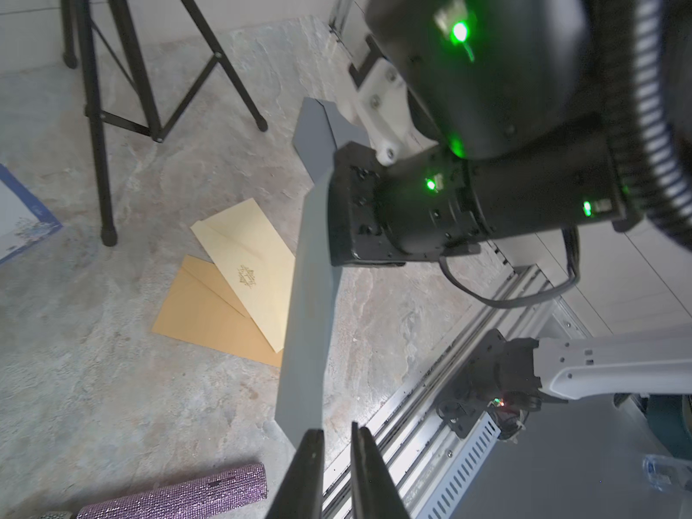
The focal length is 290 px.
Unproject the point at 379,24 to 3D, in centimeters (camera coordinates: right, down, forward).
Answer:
(1.0, -7.0, 9.7)

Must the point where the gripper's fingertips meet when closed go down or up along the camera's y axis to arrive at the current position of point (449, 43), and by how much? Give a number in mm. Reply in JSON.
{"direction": "up", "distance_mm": 116}

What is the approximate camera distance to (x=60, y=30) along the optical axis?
435mm

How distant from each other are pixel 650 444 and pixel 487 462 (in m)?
0.439

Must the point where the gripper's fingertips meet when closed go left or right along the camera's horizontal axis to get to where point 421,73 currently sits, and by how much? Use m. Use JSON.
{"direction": "right", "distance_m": 0.028}

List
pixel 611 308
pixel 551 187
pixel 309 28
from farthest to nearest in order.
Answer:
pixel 309 28, pixel 611 308, pixel 551 187

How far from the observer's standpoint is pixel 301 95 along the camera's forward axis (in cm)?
59.6

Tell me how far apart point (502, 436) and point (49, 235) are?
72.3 centimetres

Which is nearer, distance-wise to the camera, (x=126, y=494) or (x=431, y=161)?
(x=431, y=161)

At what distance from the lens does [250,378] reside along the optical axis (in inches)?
15.16

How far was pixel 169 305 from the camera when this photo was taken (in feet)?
1.245

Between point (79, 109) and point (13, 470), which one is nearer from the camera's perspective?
point (13, 470)

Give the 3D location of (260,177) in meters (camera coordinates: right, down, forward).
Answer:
(-0.147, -0.130, 0.498)

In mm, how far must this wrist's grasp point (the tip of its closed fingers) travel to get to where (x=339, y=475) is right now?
368

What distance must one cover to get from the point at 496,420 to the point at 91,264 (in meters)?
0.650

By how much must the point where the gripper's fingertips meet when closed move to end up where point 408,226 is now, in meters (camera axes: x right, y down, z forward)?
(0.038, -0.072, 0.077)

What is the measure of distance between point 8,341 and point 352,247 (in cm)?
41.6

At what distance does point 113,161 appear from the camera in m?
0.418

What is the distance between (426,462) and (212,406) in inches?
12.56

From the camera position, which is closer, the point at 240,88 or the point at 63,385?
the point at 63,385

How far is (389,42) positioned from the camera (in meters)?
0.098

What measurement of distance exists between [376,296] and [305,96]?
405mm

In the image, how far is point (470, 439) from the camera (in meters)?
0.463

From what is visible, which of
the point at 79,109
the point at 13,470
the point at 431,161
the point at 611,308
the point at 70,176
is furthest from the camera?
the point at 611,308

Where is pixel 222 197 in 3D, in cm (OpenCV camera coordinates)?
(-19.6, -9.1, 46.0)

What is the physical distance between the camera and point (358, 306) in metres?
0.482

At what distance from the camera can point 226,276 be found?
41.8 cm
